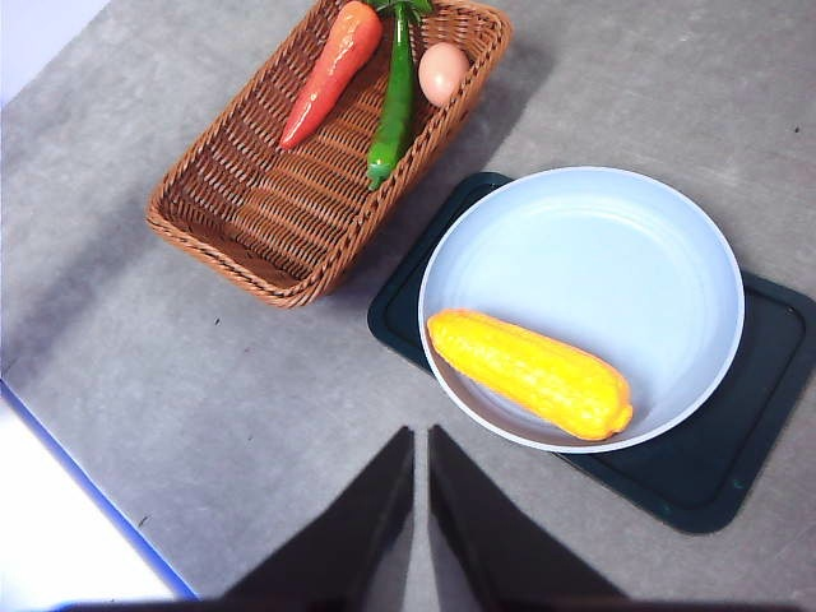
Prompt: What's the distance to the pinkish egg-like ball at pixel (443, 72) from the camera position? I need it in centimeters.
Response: about 46.2 cm

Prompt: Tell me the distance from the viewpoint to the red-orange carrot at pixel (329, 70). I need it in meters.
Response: about 0.495 m

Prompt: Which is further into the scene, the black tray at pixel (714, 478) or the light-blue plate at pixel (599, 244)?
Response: the light-blue plate

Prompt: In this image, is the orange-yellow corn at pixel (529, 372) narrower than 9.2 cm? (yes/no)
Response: yes

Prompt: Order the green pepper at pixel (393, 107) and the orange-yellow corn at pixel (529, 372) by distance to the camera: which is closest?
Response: the orange-yellow corn

